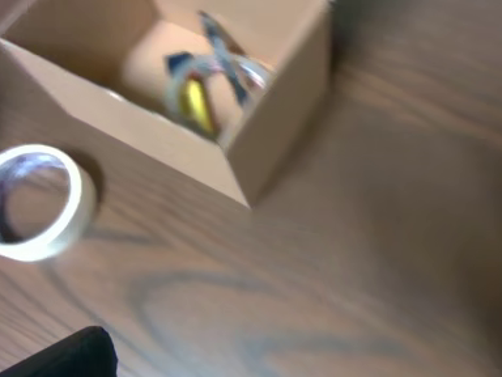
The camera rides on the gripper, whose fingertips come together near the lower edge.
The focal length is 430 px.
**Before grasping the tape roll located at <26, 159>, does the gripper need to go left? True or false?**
True

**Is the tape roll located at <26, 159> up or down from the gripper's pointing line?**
down

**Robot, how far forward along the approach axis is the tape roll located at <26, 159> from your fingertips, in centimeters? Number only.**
26.2

